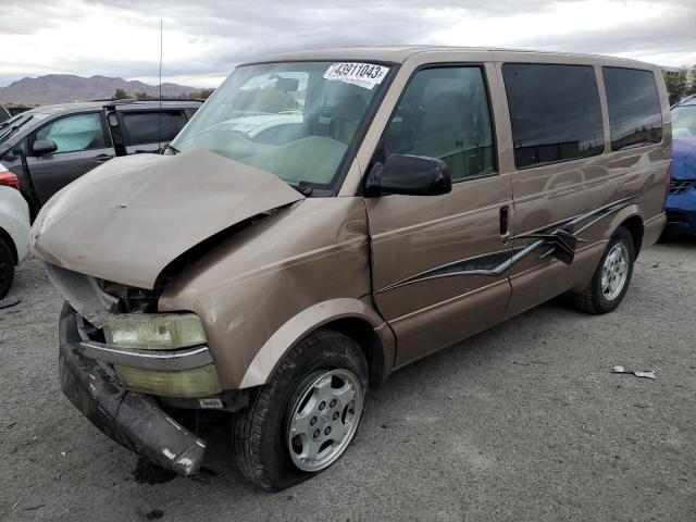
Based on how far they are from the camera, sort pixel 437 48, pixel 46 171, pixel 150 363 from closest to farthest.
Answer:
pixel 150 363 → pixel 437 48 → pixel 46 171

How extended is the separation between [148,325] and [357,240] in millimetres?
997

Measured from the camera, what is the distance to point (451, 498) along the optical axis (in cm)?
274

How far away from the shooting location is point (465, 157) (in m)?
3.36

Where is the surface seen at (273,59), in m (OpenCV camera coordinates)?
(-0.46, -1.24, 3.66)

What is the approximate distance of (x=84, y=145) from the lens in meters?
7.77

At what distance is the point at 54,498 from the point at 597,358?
3.45 metres

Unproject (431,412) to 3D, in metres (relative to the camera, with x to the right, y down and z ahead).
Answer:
(0.48, 0.88, 3.47)

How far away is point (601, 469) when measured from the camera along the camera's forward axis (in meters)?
2.94

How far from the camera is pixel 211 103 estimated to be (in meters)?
3.76

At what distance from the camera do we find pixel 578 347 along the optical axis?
14.3ft

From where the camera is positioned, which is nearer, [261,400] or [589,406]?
[261,400]

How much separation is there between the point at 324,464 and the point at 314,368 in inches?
22.3

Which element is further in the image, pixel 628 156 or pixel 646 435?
pixel 628 156

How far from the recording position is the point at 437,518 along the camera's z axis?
8.58 ft

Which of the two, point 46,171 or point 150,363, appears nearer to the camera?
point 150,363

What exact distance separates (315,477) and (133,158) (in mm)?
2022

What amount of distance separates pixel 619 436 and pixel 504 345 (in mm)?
1268

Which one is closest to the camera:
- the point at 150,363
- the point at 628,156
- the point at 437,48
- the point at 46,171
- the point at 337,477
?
the point at 150,363

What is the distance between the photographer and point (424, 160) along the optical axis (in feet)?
8.86

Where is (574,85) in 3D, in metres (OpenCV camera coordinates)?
(1.60, -1.24, 4.20)

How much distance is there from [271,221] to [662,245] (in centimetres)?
643

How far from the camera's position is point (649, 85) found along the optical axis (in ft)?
16.5
